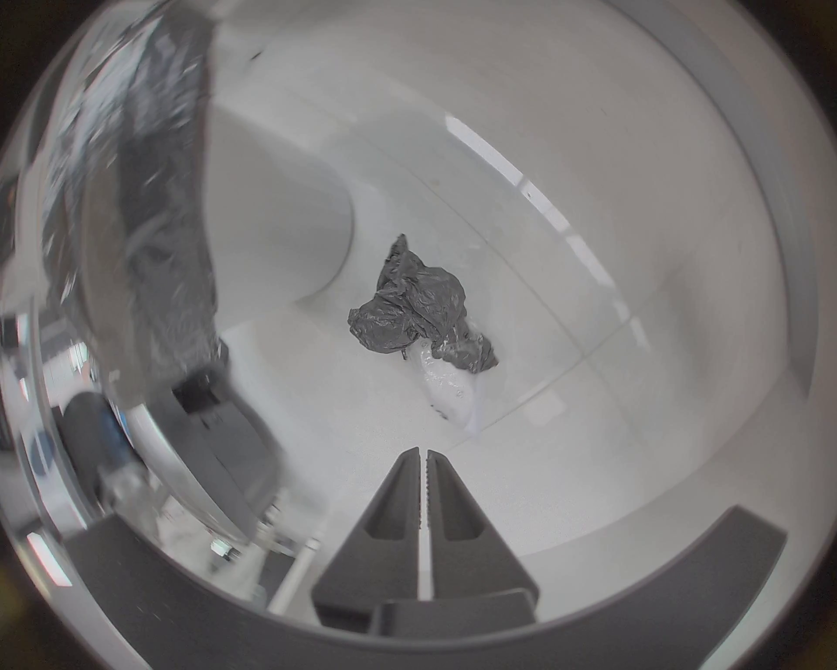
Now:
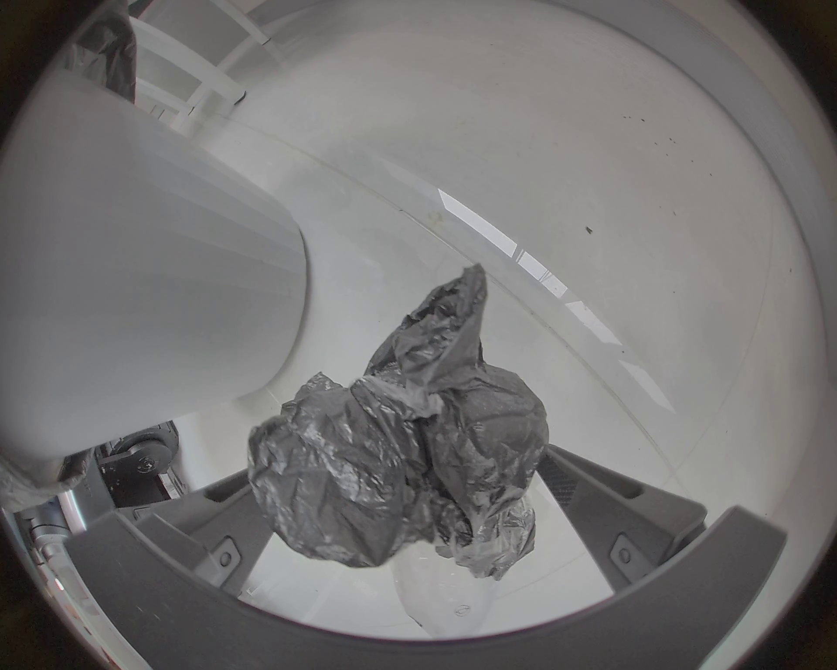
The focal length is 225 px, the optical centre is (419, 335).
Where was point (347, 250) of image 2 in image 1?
[378, 200]
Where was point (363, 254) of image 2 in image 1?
[389, 202]
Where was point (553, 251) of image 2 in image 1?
[504, 208]
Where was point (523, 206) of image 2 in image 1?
[490, 178]
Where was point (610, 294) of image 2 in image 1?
[538, 236]
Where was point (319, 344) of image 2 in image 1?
[361, 259]
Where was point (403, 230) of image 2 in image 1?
[414, 189]
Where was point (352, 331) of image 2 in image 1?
[382, 250]
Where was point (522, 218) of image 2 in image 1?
[488, 186]
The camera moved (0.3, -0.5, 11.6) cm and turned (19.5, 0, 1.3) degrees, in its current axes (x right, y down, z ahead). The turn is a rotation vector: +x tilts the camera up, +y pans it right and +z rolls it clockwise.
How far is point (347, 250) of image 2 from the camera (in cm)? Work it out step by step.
In image 1: (378, 200)
Lens distortion: too large to triangulate
Estimated depth ≈ 15.6 cm
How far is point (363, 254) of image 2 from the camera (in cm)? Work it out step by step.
In image 1: (389, 202)
Lens distortion: too large to triangulate
Estimated depth ≈ 15.3 cm
